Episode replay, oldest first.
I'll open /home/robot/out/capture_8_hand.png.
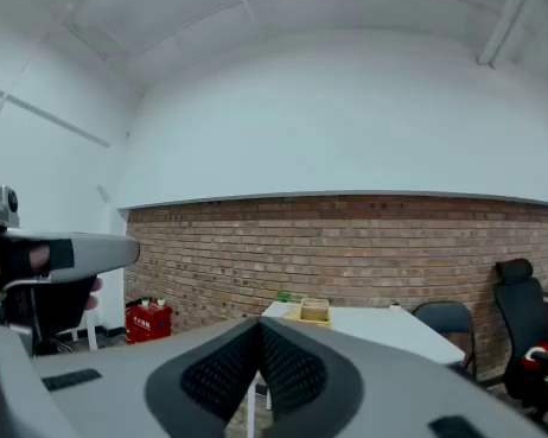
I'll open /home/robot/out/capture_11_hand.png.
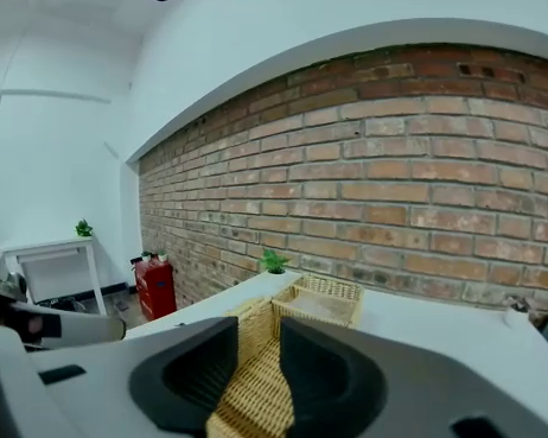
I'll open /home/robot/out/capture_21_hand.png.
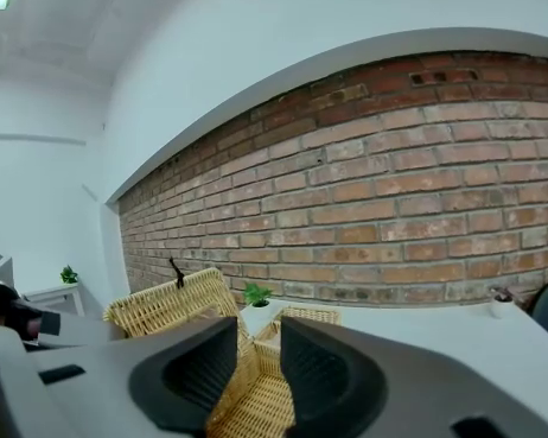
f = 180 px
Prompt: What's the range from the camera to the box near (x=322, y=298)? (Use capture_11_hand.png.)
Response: Looking through the camera, the box near (x=322, y=298) is about 0.264 m away.

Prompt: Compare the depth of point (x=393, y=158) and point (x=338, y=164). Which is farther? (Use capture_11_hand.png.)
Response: Given point (x=393, y=158) and point (x=338, y=164), the farther one from the lens is point (x=338, y=164).

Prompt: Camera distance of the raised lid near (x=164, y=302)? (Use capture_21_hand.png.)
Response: The distance between the camera and the raised lid near (x=164, y=302) comes out to 0.160 m.

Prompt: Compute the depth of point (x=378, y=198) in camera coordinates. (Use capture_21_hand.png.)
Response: Along the camera's viewing axis, point (x=378, y=198) is 0.432 m out.

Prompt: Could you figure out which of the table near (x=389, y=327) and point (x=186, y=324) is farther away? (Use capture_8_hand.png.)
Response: Out of the table near (x=389, y=327) and point (x=186, y=324), the one further from the camera is point (x=186, y=324).

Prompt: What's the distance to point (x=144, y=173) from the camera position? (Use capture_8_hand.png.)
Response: The z-distance from the camera to point (x=144, y=173) is 1.410 m.

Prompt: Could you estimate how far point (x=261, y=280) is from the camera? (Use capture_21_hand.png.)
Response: The camera is separated from point (x=261, y=280) by 0.611 m.

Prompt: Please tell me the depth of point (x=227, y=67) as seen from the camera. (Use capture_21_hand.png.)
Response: Point (x=227, y=67) sits 0.488 m from the camera.

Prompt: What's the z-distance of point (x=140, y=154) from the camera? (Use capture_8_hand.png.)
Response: Point (x=140, y=154) has a depth from the camera of 1.489 m.

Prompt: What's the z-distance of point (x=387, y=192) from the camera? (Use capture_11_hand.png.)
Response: The depth of point (x=387, y=192) is 0.421 m.

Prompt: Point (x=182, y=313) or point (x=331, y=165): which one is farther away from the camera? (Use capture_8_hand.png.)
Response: Comparing point (x=331, y=165) and point (x=182, y=313), the more distant object is point (x=182, y=313).

